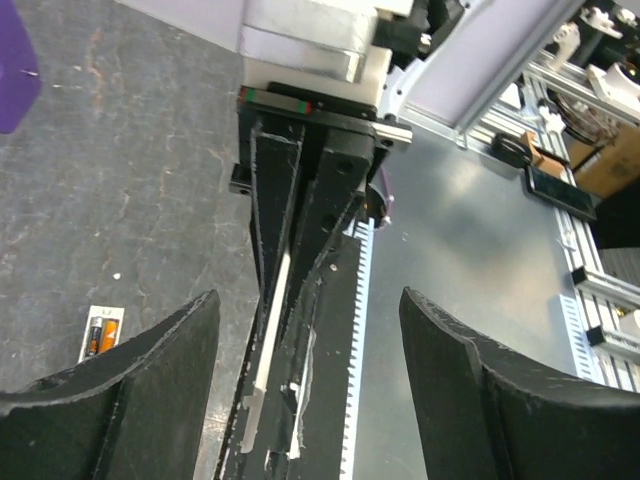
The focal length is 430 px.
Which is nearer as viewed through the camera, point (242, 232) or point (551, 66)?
point (242, 232)

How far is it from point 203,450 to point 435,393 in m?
0.350

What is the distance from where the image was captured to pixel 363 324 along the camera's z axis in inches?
20.68

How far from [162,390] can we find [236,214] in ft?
1.538

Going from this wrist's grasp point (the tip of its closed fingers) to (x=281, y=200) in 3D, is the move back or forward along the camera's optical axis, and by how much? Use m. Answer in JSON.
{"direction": "forward", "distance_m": 0.052}

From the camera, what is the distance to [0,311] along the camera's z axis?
15.20 inches

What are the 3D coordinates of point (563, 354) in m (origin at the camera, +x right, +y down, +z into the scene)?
(0.357, 0.168, 0.631)

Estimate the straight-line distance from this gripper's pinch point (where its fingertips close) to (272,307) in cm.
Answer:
7.2

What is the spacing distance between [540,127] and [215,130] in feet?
2.524

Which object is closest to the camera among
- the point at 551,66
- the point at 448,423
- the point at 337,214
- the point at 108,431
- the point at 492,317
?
the point at 108,431

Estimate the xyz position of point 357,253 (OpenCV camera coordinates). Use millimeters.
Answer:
(50, 18, 583)

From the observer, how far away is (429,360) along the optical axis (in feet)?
0.363

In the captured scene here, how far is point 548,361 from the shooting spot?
0.612 meters

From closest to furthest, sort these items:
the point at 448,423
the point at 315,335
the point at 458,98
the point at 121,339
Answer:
the point at 448,423 → the point at 121,339 → the point at 315,335 → the point at 458,98

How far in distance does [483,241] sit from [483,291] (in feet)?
0.334

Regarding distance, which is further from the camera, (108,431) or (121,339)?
(121,339)

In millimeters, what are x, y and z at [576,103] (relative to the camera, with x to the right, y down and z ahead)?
(743, -396, 1245)

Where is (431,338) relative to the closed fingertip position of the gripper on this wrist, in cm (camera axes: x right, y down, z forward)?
(3.2, 0.5, -4.0)

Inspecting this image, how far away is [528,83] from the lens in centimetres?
110.7

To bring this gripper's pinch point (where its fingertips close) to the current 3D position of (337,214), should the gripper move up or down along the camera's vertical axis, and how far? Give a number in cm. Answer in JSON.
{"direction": "up", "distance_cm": 3.2}

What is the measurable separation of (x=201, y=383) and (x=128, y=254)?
0.384 m

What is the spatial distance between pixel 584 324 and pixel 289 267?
2.137 ft

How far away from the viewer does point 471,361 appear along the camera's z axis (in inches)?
3.32

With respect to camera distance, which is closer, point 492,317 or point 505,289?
point 492,317

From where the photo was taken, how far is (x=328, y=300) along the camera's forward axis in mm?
525

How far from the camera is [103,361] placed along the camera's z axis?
0.084 meters

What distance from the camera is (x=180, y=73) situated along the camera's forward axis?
65.3 centimetres
